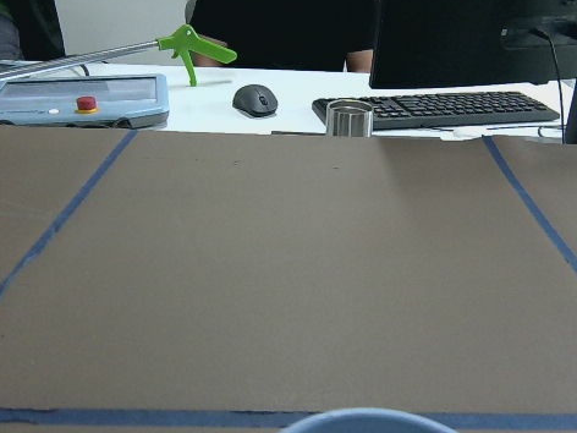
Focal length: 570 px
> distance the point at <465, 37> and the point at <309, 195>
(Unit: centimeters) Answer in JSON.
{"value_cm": 33.5}
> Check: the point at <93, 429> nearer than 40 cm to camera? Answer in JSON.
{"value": true}
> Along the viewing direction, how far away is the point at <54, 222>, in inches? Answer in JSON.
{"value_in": 18.2}
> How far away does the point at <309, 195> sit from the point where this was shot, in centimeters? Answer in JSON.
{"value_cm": 51.0}
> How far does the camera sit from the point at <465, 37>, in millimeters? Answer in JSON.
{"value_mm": 684}
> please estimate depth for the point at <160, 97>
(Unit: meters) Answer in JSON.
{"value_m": 0.985}
